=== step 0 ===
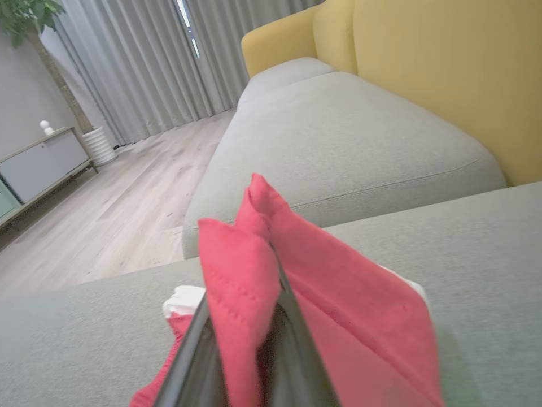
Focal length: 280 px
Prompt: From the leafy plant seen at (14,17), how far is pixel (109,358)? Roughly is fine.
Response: About 342 centimeters

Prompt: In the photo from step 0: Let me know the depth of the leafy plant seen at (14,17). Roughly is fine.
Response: About 226 centimeters

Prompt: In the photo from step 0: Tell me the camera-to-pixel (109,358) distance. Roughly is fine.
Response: About 23 centimeters

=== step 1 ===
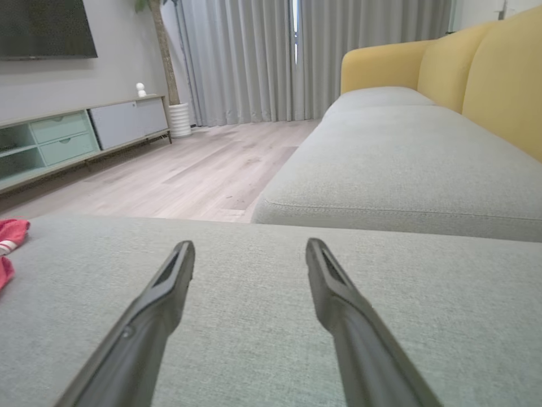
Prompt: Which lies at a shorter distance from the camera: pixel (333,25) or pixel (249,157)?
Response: Pixel (249,157)

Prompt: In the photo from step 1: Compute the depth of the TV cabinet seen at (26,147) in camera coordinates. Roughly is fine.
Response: About 162 centimeters

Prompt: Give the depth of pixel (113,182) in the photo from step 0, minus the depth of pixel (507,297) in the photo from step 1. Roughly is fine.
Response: 203 centimeters

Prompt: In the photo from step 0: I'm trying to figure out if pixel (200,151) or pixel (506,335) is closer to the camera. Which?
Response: Pixel (506,335)

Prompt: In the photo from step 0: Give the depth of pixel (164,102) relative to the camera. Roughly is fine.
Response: About 340 centimeters

